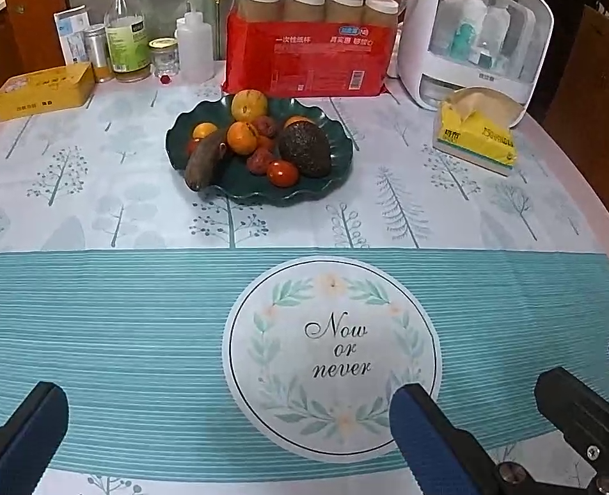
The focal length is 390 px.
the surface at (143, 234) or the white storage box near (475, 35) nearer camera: the surface at (143, 234)
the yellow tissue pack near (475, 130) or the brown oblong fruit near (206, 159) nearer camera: the brown oblong fruit
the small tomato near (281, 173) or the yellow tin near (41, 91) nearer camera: the small tomato
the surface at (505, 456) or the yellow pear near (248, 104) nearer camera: the surface at (505, 456)
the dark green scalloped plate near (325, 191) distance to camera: 47.5 centimeters
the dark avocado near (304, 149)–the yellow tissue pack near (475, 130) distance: 29.1 centimeters
